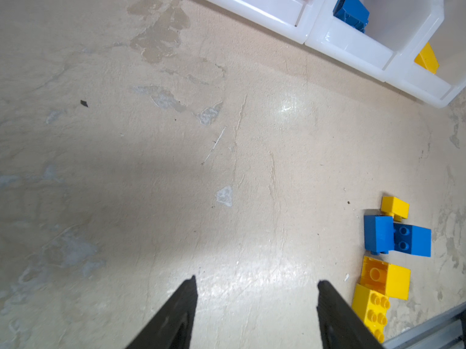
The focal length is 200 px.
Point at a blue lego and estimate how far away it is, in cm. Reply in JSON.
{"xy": [412, 238], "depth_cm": 23.9}
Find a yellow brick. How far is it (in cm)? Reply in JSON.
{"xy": [384, 277], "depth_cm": 22.0}
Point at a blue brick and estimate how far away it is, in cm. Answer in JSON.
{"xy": [358, 11], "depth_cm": 25.0}
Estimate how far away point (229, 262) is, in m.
0.184
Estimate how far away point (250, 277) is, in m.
0.191
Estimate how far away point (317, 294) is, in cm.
21.8
